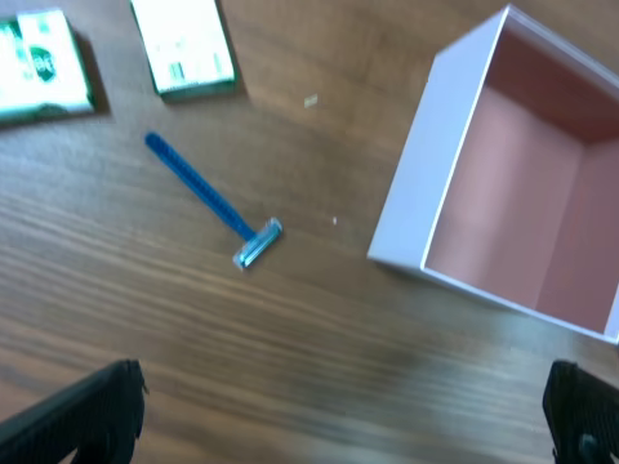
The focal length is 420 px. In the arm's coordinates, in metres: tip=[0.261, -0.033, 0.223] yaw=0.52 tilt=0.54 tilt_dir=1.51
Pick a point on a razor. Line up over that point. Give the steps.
Razor: at (210, 204)
Going straight down, the gripper lands at: (247, 272)
Gap right in the picture: about -0.027 m
Gap up in the picture: about 0.051 m
Picture right, in the arm's axes = (cos(yaw), sin(yaw)) = (cos(0.52), sin(0.52)) = (0.868, 0.497)
Picture up, in the arm's axes = (-sin(yaw), cos(yaw)) = (-0.497, 0.868)
Move = gap right * picture right + gap up * picture up = -0.027 * (0.868, 0.497) + 0.051 * (-0.497, 0.868) = (-0.049, 0.031) m
Target = tip + move = (0.261, -0.033) + (-0.049, 0.031) = (0.212, -0.002) m
Distance to move = sqrt((-0.049)^2 + 0.031^2) = 0.058 m
Already lined up (within 0.02 m)? 0.058 >= 0.02, so no
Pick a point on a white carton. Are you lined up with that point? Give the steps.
White carton: at (185, 47)
Going straight down, the gripper lands at: (247, 272)
Gap right in the picture: about -0.045 m
Gap up in the picture: about 0.155 m
Picture right, in the arm's axes = (cos(yaw), sin(yaw)) = (cos(0.52), sin(0.52)) = (0.868, 0.497)
Picture up, in the arm's axes = (-sin(yaw), cos(yaw)) = (-0.497, 0.868)
Move = gap right * picture right + gap up * picture up = -0.045 * (0.868, 0.497) + 0.155 * (-0.497, 0.868) = (-0.116, 0.112) m
Target = tip + move = (0.261, -0.033) + (-0.116, 0.112) = (0.145, 0.079) m
Distance to move = sqrt((-0.116)^2 + 0.112^2) = 0.161 m
Lined up (within 0.02 m)? 0.161 >= 0.02, so no
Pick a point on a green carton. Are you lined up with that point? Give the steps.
Green carton: at (10, 68)
Going straight down, the gripper lands at: (247, 272)
Gap right in the picture: about -0.143 m
Gap up in the picture: about 0.128 m
Picture right, in the arm's axes = (cos(yaw), sin(yaw)) = (cos(0.52), sin(0.52)) = (0.868, 0.497)
Picture up, in the arm's axes = (-sin(yaw), cos(yaw)) = (-0.497, 0.868)
Move = gap right * picture right + gap up * picture up = -0.143 * (0.868, 0.497) + 0.128 * (-0.497, 0.868) = (-0.188, 0.040) m
Target = tip + move = (0.261, -0.033) + (-0.188, 0.040) = (0.073, 0.007) m
Distance to move = sqrt((-0.188)^2 + 0.040^2) = 0.192 m
Lined up (within 0.02 m)? 0.192 >= 0.02, so no
